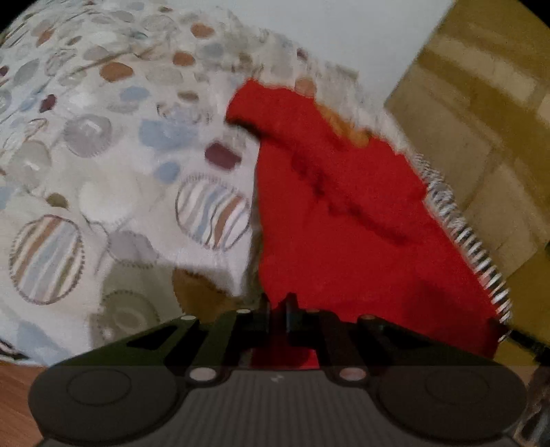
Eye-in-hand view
- What's the front-to-back distance from the patterned quilt @ x=102, y=154 to the spot at pixel x=452, y=139, relative to the camera?
- 72.9 cm
- How do the spot at pixel x=109, y=297 and the spot at pixel x=146, y=161 compare, which is closer to the camera?
- the spot at pixel x=109, y=297
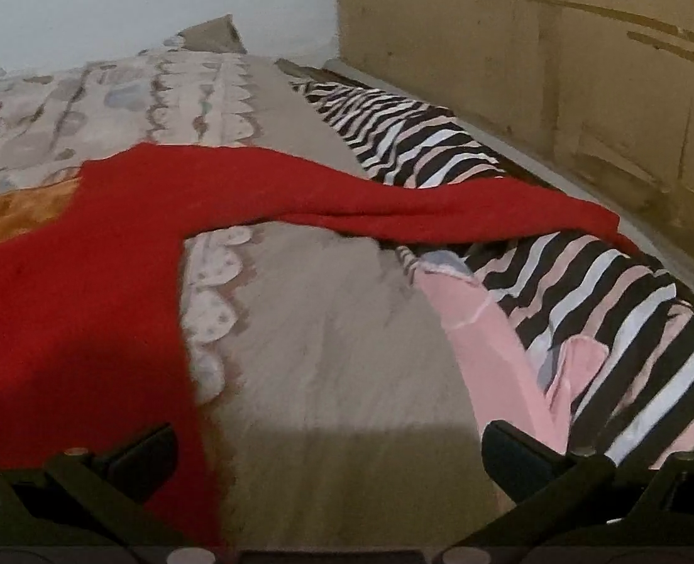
- What's the front-to-back distance from the striped blanket @ x=671, y=331 to the brown board wall @ x=608, y=35, relative to the camera?
- 24.3 cm
- How do the spot at pixel x=58, y=193 and the pink garment @ x=495, y=349 compare, which is closer to the camera?
- the pink garment @ x=495, y=349
